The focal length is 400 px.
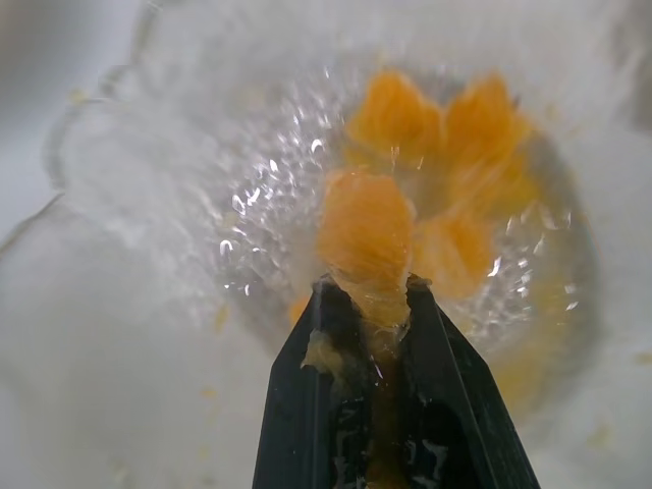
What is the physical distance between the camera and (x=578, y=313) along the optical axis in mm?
139

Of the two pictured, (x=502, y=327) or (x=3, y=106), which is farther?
(x=3, y=106)

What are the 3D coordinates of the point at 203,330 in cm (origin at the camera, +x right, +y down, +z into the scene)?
(-4.9, 3.3, 15.9)

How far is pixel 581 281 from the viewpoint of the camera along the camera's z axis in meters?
0.14

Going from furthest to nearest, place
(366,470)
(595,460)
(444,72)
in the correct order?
(444,72) → (595,460) → (366,470)

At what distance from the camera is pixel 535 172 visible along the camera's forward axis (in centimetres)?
14.7

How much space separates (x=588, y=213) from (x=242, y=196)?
13.0 centimetres

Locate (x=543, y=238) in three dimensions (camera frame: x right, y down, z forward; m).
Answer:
(0.078, -0.003, 0.144)

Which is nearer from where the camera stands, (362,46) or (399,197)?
(399,197)

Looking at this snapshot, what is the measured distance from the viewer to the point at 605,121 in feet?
0.48

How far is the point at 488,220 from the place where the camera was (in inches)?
5.43

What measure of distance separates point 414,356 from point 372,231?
2.5 centimetres

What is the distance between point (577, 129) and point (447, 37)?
0.06 metres

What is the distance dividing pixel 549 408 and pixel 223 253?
0.429 feet

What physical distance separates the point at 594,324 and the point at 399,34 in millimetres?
135

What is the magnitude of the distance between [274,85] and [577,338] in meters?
0.15

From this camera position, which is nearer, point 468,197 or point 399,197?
point 399,197

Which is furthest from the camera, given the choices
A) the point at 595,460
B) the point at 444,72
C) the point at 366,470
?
the point at 444,72

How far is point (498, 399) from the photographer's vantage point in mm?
62

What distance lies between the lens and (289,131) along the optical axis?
0.16 meters

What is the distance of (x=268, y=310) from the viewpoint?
6.17 inches

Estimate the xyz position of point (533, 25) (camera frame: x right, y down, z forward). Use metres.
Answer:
(0.083, -0.089, 0.158)

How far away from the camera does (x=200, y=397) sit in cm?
15.4
